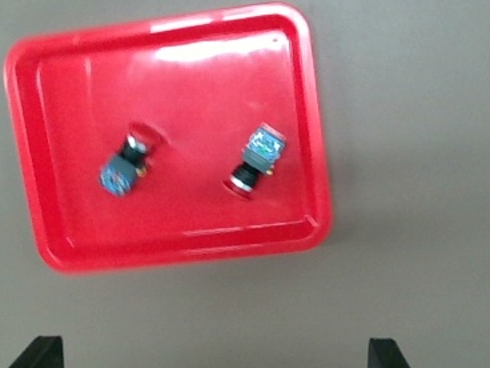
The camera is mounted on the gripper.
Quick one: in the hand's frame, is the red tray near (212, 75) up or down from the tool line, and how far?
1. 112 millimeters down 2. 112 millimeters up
2

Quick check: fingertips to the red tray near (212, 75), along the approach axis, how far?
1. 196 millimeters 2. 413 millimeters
2

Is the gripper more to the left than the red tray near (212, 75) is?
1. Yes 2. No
2

